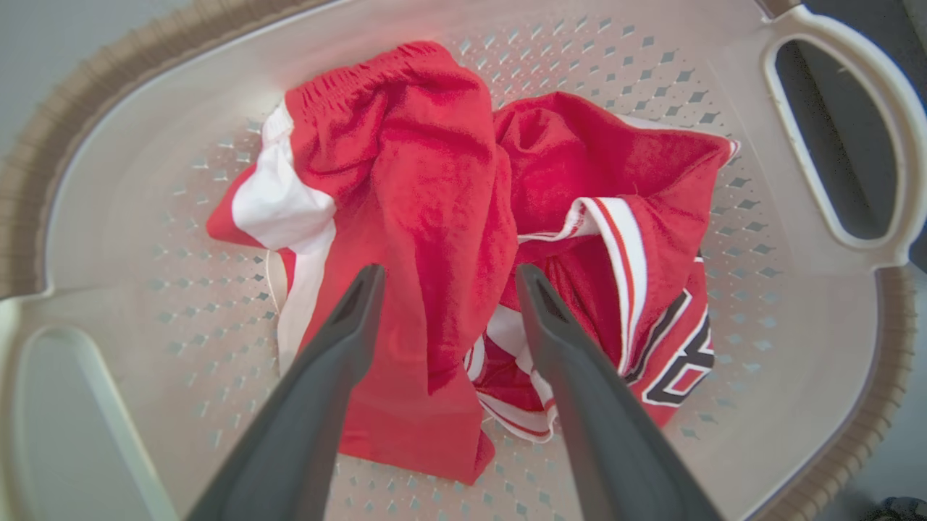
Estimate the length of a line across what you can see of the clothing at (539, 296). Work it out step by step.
Physical size ≈ 22.0 cm
Edges: (226, 195), (709, 352)
Size in the image = √((709 - 226)² + (352 - 195)²) = 508 px
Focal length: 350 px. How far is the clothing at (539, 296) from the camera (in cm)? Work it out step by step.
Depth = focal length · physical size / size in the image = 350 · 22.0 / 508 = 15.2 cm
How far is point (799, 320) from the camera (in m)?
0.17
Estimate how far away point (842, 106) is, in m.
0.13
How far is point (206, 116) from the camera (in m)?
0.12
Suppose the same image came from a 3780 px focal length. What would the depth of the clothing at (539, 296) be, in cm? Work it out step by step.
Depth = focal length · physical size / size in the image = 3780 · 22.0 / 508 = 163.7 cm
